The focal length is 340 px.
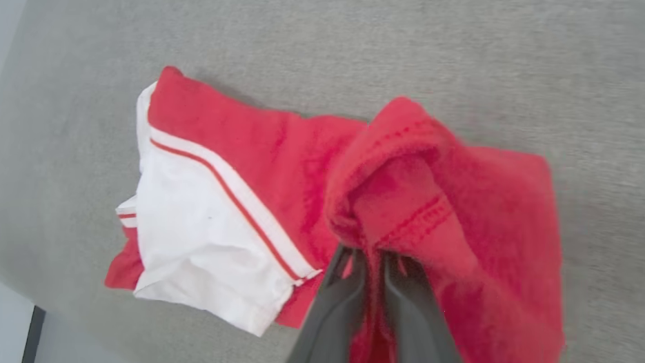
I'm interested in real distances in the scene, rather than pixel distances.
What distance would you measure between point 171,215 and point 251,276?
0.243 ft

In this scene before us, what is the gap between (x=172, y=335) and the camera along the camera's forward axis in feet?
0.945

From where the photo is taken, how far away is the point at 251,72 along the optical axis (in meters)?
0.265

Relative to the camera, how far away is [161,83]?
0.247m

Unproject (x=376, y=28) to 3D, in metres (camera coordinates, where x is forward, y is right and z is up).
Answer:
(0.223, 0.036, 0.102)

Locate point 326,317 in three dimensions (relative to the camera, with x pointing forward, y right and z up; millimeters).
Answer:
(69, 1, -27)

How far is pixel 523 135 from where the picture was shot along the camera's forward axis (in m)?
0.172

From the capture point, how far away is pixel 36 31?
1.564 ft

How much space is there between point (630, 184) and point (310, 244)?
0.170 meters

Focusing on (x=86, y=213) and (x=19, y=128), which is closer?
(x=86, y=213)

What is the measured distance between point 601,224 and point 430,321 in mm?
145

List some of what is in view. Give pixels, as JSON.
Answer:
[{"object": "cloth", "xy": [409, 201]}]

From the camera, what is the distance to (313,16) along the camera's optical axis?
24.9cm

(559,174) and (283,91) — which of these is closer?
(559,174)

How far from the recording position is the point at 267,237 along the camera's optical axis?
21.2 centimetres

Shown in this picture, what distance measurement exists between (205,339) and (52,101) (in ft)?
1.057

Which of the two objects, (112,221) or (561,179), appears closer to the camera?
(561,179)

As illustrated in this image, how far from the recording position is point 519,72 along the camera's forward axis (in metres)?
0.178
